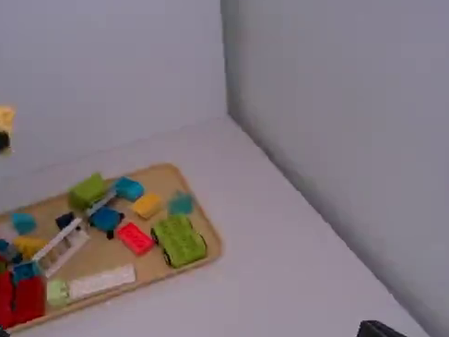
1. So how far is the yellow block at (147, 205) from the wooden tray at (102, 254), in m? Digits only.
0.112
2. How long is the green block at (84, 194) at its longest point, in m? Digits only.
0.068
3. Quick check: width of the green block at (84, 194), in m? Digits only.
0.038
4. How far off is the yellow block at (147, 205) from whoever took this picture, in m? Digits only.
0.616
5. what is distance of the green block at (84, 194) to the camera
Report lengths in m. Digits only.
0.606
